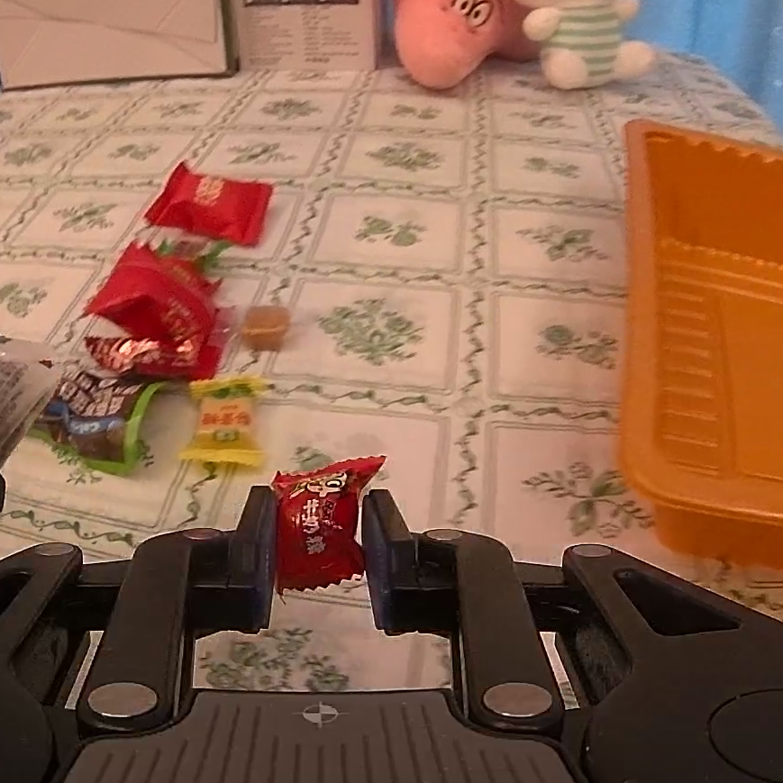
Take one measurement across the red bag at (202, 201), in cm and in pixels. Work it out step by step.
Actual size: about 6.3 cm
Edge pixels: (161, 191), (264, 217)
Size in the image = sqrt((264 - 161)^2 + (217 - 191)^2) = 106 px
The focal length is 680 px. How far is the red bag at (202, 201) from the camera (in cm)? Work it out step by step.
Distance = focal length * actual size / size in the image = 680 * 6.3 / 106 = 40.4 cm
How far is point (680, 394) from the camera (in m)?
0.271
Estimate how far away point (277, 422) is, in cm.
27.9
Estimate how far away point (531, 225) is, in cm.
37.6
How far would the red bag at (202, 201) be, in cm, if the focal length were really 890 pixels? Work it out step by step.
Distance = focal length * actual size / size in the image = 890 * 6.3 / 106 = 52.9 cm
